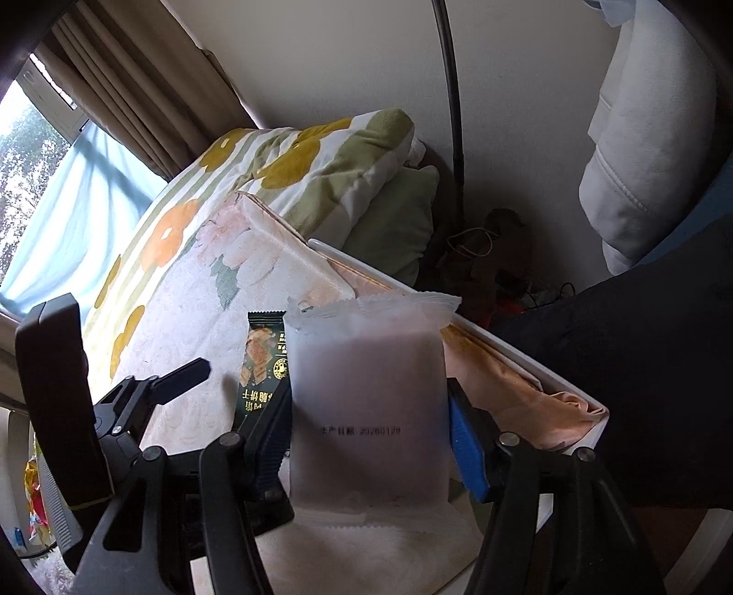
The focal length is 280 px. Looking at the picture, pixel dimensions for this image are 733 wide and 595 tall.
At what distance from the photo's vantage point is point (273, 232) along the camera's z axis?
224 mm

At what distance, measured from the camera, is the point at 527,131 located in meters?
0.393

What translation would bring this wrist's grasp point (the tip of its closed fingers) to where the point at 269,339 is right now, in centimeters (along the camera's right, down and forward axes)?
(-6.6, -1.9, 5.1)

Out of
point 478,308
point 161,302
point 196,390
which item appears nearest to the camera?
point 196,390

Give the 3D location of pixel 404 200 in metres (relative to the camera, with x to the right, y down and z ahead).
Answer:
(0.073, -0.213, 0.501)

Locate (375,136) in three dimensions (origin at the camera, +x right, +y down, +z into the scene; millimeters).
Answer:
(16, -302, 412)

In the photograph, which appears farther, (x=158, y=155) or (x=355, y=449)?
(x=158, y=155)

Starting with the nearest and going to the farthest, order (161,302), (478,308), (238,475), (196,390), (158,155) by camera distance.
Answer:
(238,475) < (196,390) < (161,302) < (478,308) < (158,155)

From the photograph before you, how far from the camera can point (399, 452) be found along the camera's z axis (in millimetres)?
97

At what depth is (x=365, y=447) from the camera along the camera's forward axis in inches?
3.83

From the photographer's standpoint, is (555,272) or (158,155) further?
(158,155)

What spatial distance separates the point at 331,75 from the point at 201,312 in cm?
72.6

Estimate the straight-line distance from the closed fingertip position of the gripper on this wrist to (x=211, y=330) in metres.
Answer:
0.160

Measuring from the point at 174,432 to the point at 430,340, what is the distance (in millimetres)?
231

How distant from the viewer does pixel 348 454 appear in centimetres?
9.7

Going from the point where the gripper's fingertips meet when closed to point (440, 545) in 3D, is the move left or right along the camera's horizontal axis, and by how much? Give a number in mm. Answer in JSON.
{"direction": "right", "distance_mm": 37}

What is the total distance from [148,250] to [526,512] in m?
1.013

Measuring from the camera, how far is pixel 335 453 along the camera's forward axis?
0.098 metres

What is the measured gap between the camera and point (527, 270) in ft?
2.200

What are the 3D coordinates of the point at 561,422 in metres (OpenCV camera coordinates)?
(0.081, 0.045, 0.089)

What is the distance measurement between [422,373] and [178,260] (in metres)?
0.320

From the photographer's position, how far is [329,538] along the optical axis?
123 mm

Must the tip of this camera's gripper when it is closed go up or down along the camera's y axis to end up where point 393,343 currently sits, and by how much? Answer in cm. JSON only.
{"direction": "up", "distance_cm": 2.5}

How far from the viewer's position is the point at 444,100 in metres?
0.454

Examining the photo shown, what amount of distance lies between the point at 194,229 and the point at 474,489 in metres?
0.802

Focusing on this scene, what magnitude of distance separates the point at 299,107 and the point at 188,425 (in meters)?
1.001

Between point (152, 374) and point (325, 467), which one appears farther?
point (152, 374)
